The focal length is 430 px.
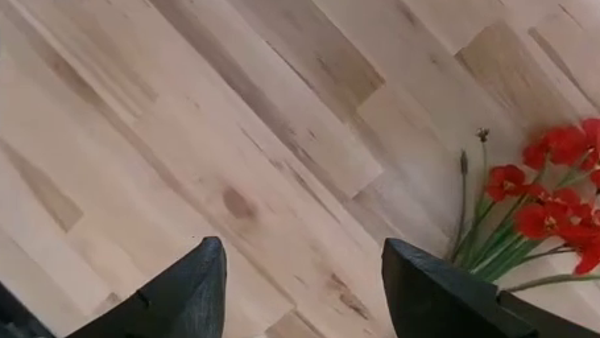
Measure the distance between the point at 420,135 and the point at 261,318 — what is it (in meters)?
0.207

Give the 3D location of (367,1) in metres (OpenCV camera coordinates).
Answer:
(0.047, -0.118, 0.308)

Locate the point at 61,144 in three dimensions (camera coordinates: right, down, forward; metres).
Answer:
(-0.214, -0.022, 0.367)

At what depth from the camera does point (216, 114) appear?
34.2 cm

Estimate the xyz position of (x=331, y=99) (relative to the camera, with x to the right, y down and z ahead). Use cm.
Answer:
(2.3, -5.2, 32.7)

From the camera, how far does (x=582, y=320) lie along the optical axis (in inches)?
13.19

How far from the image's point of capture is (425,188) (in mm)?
331

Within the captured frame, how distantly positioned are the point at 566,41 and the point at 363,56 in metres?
0.133

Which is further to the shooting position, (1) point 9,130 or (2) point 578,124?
(1) point 9,130

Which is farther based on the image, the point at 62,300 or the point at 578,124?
the point at 62,300

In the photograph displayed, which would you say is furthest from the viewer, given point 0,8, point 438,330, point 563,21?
point 0,8

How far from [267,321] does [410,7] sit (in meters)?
0.279

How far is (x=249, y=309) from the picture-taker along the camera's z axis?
0.376 metres

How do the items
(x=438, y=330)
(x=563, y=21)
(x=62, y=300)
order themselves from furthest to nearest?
(x=62, y=300)
(x=563, y=21)
(x=438, y=330)

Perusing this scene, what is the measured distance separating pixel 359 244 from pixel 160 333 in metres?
0.299

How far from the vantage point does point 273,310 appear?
0.373 metres

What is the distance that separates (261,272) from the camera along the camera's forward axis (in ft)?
1.203

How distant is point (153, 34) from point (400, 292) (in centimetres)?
30.7

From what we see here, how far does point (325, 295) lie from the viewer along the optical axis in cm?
36.2

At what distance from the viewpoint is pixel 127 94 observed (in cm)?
34.8

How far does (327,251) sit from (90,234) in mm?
220

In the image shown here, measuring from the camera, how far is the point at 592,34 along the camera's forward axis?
294mm
